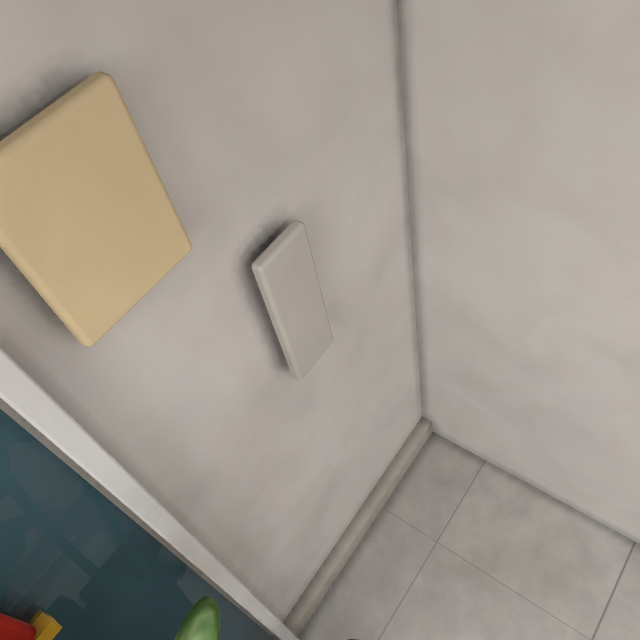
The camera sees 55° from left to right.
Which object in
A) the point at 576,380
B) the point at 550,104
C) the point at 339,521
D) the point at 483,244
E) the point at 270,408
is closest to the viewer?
the point at 550,104

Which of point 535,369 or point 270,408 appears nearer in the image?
point 270,408

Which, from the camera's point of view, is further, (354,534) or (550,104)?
(354,534)

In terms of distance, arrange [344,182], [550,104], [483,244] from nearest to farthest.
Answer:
1. [550,104]
2. [344,182]
3. [483,244]

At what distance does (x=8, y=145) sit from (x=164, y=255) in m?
0.28

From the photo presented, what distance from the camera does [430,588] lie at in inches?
89.27

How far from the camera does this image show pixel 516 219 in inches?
56.85

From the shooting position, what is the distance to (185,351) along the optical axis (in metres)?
1.12

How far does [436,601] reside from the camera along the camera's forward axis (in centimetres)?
223.8

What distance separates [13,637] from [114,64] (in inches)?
34.39

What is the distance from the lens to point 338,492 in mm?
2120

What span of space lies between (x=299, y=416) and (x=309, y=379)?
11.3 cm

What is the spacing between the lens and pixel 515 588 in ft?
7.29

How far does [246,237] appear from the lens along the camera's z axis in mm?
1129

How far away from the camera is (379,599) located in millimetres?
2273

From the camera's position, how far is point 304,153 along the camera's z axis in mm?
1170

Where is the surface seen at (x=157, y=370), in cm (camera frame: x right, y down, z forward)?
(-28.7, 8.9, 107.6)

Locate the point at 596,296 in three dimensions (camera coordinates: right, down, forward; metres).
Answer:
(0.666, -0.057, 1.468)

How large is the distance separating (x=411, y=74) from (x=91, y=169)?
0.83 meters

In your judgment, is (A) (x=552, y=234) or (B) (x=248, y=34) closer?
(B) (x=248, y=34)

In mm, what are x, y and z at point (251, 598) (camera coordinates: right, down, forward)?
(-185, 753, 1646)

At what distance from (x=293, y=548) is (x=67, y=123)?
162.9 centimetres

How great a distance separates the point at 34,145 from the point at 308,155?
60.8 centimetres
